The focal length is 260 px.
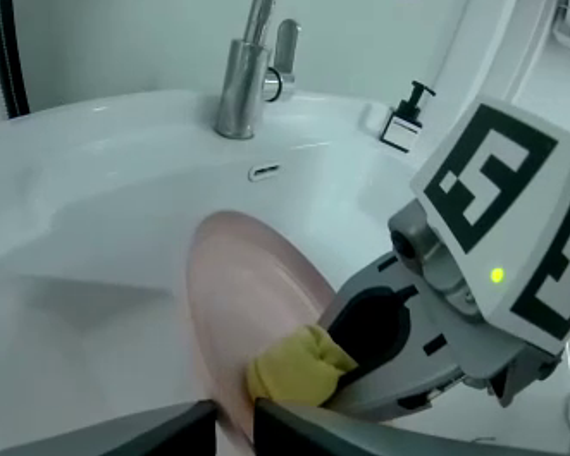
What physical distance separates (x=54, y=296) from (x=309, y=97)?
457mm

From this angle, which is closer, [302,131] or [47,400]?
[47,400]

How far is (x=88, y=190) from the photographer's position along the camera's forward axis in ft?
0.569

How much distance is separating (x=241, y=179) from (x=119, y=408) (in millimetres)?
258

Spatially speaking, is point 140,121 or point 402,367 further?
point 140,121

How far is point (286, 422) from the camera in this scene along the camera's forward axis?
0.254 feet

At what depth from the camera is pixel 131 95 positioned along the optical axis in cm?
23.6

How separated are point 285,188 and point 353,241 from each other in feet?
0.563

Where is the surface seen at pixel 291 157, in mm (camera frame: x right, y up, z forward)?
(10, 90, 335)

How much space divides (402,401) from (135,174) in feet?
0.820

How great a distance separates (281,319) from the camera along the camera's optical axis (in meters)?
0.175

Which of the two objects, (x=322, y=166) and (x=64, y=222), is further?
(x=322, y=166)

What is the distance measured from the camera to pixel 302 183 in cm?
37.2

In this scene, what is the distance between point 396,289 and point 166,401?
0.678ft

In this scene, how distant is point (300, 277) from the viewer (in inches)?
7.99

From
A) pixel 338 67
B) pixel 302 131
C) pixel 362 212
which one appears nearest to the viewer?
pixel 302 131

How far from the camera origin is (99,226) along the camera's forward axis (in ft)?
0.590

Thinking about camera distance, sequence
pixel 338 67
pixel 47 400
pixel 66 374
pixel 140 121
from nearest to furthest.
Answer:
1. pixel 47 400
2. pixel 66 374
3. pixel 140 121
4. pixel 338 67

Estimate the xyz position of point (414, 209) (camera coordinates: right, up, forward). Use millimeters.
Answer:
(70, 11, 141)

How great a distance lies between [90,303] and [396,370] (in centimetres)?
24.3

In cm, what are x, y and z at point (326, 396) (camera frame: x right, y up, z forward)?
(2.6, -9.2, 12.8)

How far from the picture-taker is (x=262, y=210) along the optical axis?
331 millimetres

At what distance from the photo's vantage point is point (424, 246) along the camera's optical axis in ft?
0.429
